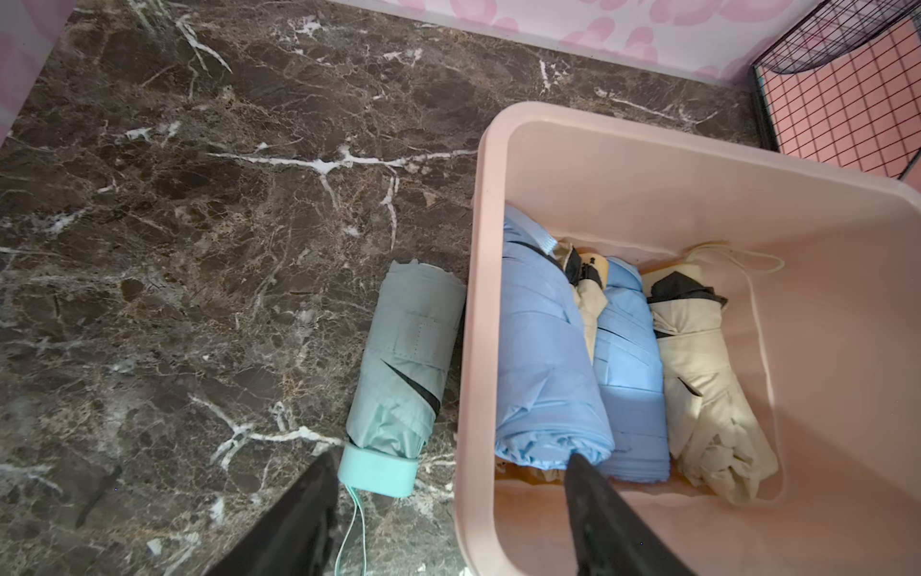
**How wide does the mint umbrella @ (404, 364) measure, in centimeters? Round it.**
6

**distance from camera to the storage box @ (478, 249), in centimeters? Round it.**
15

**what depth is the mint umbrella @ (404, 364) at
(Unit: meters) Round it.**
0.23

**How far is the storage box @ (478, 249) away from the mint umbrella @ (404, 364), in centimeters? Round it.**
12

